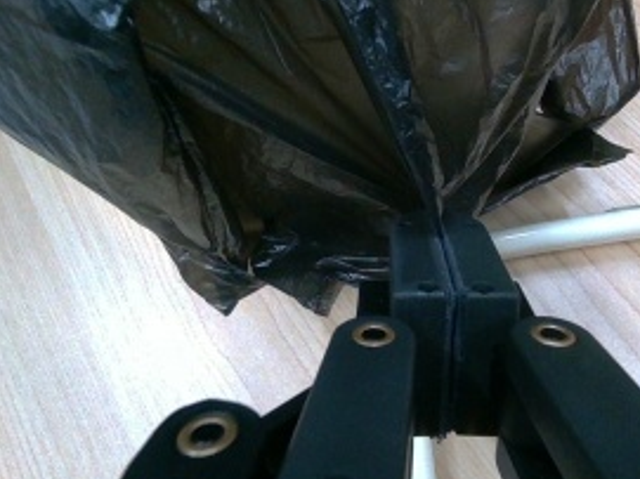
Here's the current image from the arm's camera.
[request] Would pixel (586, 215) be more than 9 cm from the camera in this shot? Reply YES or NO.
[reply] YES
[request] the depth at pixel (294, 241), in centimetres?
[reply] The depth is 12.9 cm.
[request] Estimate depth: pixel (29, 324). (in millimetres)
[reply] Its depth is about 202 mm.
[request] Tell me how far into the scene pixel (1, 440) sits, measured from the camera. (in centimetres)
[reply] The depth is 18.6 cm.
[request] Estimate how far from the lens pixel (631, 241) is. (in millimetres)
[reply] Roughly 171 mm.
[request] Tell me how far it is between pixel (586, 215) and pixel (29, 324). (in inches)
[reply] Straight line: 8.0 in.
